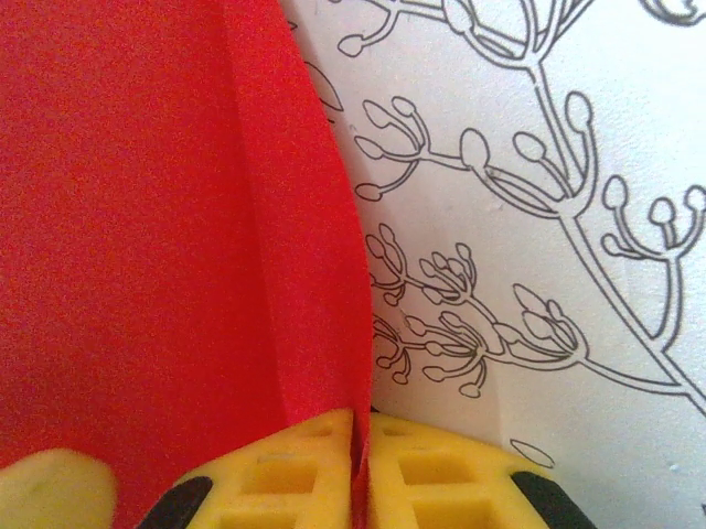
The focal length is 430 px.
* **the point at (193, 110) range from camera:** 0.085 metres
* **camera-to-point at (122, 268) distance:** 0.093 metres
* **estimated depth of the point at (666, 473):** 0.056 metres
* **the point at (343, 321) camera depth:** 0.082 metres
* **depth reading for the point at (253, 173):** 0.088 metres
